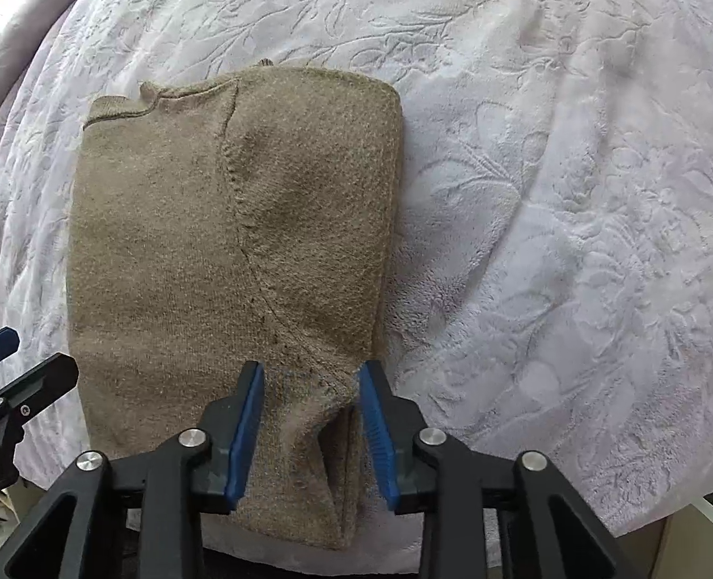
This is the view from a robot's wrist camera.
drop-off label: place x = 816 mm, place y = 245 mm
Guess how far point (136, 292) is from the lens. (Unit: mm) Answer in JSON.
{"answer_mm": 166}
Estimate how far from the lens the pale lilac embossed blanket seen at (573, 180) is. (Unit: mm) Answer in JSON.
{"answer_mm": 168}
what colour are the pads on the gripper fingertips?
The fingertip pads are blue.
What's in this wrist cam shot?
A folded piece of knit fabric lies on a pale bedspread with a patterned texture, with gripper fingers reaching in from the bottom.
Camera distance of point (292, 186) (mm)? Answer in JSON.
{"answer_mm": 156}
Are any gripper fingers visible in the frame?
Yes, near the bottom.
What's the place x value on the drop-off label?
The place x value is 816 mm.
